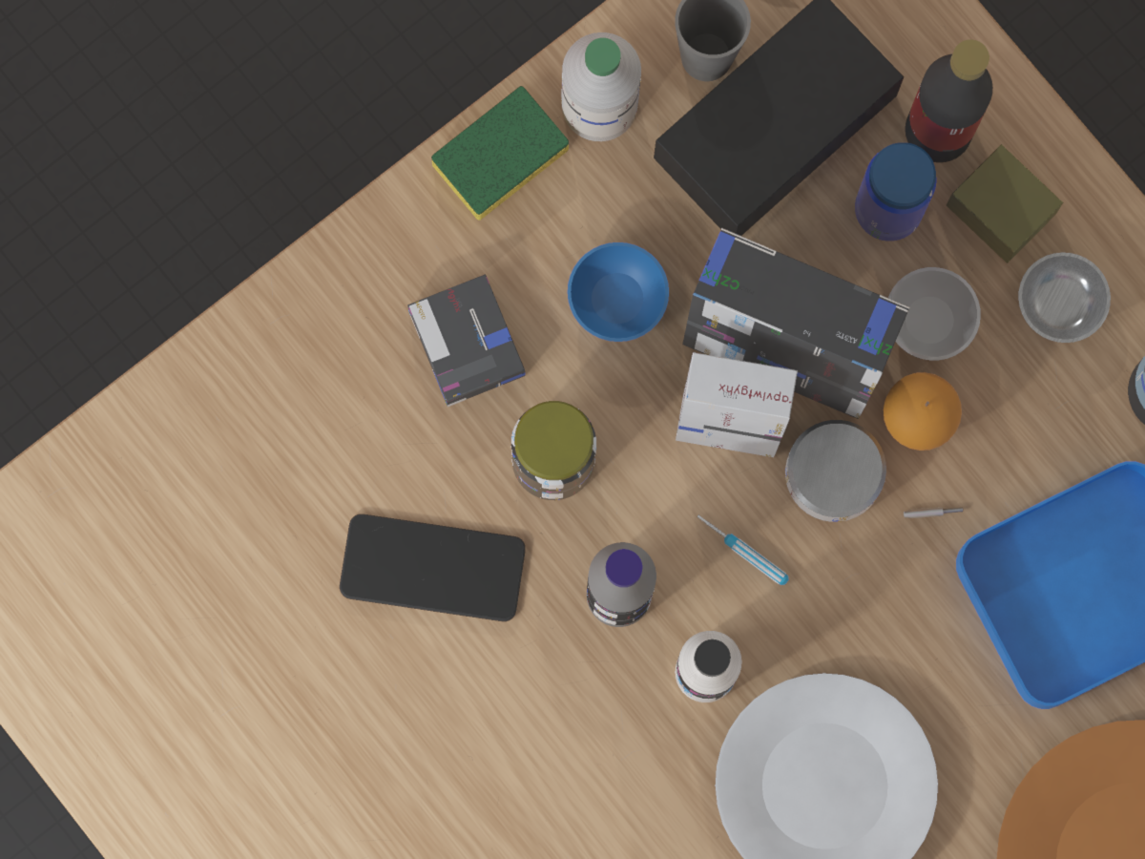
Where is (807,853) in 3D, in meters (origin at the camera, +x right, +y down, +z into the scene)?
(0.200, 0.360, 2.948)

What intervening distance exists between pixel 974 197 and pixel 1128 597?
1.216 ft

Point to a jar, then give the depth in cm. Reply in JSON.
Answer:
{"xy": [895, 192], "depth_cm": 292.3}

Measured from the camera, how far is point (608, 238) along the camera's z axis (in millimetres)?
3045

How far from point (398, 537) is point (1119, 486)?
0.63 metres

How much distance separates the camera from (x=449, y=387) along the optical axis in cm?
298.9

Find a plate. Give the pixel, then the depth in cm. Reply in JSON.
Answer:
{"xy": [826, 773], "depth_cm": 296.2}

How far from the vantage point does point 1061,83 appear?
152.88 inches

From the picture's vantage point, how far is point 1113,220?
10.012ft

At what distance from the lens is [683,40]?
2.96 m

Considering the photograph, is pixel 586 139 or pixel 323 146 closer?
pixel 586 139

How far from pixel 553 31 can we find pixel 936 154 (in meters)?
0.94

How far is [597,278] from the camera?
3033 millimetres

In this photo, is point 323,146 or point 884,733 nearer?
point 884,733

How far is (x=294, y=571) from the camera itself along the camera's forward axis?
9.815 feet

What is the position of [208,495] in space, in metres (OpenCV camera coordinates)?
(-0.315, 0.057, 3.002)

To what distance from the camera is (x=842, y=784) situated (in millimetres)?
2961

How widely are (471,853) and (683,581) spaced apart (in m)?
0.29
